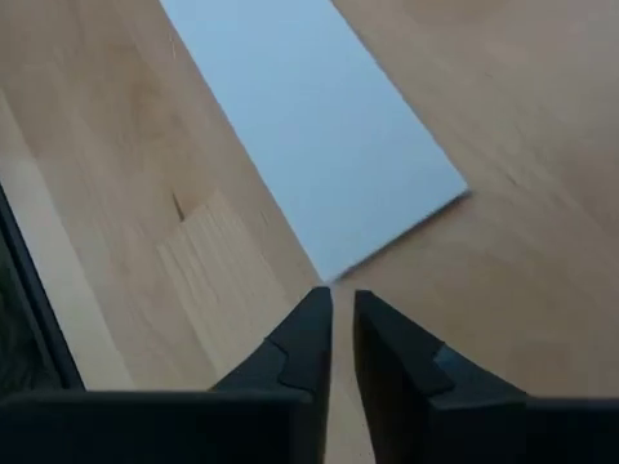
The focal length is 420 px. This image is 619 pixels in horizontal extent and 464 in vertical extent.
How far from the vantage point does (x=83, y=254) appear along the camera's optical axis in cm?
19.4

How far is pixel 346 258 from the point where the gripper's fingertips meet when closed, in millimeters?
30

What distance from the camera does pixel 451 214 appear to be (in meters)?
0.134

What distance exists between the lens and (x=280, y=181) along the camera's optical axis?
0.485ft

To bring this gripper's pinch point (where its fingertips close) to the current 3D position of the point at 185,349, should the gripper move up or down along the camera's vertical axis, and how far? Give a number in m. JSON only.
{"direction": "down", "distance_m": 0.029}

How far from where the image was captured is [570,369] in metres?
0.119

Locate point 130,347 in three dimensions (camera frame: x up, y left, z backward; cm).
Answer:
(-5.0, 7.8, -18.0)

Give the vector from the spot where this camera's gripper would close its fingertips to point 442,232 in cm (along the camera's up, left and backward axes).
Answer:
(1.9, -3.4, -2.6)

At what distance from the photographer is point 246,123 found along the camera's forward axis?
0.505 feet

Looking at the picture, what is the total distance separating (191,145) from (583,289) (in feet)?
0.468

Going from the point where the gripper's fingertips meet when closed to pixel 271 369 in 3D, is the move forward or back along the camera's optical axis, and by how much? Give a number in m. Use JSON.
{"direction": "back", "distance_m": 0.044}

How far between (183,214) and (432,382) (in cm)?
13.0

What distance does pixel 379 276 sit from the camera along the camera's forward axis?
0.146m

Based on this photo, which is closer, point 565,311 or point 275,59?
point 565,311

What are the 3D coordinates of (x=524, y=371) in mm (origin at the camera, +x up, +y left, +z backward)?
(-42, -64, -125)

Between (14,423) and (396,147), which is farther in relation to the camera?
(396,147)

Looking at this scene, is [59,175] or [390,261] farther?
[59,175]

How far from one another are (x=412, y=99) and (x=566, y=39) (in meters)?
0.045

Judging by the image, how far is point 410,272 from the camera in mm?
141

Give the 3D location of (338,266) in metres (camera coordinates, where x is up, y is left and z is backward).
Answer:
(-0.011, -0.009, -0.138)

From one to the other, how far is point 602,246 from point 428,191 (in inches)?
1.93

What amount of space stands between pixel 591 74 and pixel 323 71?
0.078 m

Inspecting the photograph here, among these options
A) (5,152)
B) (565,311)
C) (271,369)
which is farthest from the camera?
(5,152)

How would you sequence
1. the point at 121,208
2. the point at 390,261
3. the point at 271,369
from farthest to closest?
1. the point at 121,208
2. the point at 390,261
3. the point at 271,369

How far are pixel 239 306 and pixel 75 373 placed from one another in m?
0.102

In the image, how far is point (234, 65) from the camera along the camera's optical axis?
0.156 meters

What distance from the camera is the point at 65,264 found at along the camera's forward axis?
20.0cm
